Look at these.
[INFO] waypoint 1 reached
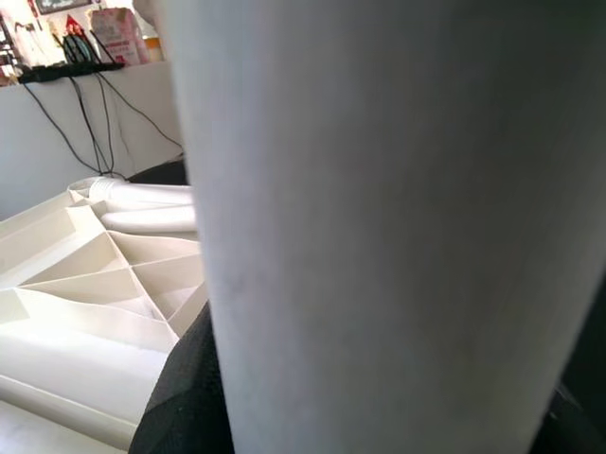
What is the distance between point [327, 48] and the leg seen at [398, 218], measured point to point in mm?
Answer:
Somewhere around 21 mm.
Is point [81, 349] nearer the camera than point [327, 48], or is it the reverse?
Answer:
Should be point [327, 48].
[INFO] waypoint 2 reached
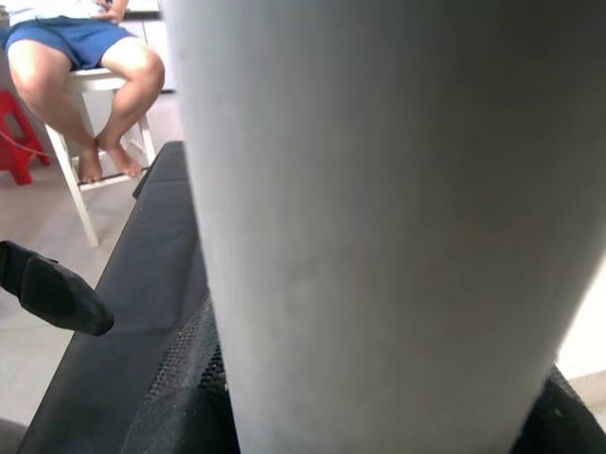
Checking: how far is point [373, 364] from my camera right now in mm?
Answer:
Its depth is about 57 mm.
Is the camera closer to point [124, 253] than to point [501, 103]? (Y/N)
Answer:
N
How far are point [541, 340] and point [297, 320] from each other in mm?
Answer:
Looks like 37 mm.
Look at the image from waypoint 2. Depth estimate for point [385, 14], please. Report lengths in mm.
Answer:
It's roughly 40 mm from the lens.
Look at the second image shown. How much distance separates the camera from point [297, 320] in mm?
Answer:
Roughly 56 mm.
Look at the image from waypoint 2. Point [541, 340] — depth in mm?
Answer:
Its depth is about 58 mm.
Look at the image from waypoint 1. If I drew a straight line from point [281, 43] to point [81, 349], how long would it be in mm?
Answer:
Straight line: 262 mm.
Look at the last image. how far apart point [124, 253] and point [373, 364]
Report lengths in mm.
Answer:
About 362 mm apart.
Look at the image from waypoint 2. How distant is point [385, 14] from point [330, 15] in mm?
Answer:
roughly 6 mm
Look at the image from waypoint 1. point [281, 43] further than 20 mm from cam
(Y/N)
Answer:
Y
